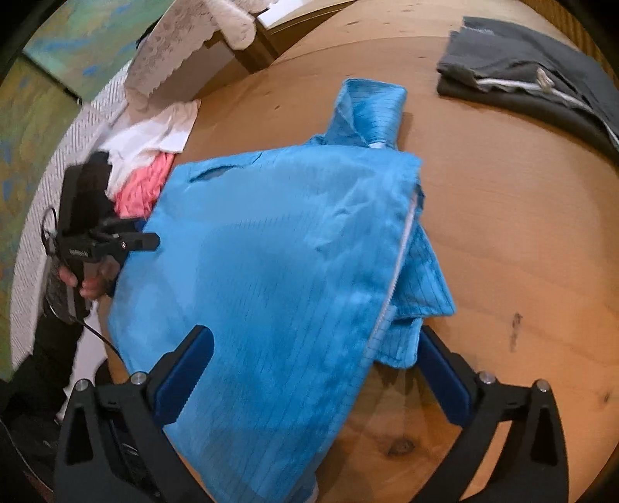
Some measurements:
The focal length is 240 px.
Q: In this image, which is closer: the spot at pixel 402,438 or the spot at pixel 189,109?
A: the spot at pixel 402,438
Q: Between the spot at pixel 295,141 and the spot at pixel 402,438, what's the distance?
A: about 281 mm
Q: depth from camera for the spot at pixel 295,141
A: about 241 mm
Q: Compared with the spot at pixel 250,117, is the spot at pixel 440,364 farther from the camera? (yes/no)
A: no
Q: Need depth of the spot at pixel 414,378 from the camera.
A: about 113 mm
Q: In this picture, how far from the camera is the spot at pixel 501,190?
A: about 119 mm
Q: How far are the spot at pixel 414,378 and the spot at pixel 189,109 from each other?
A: about 734 mm
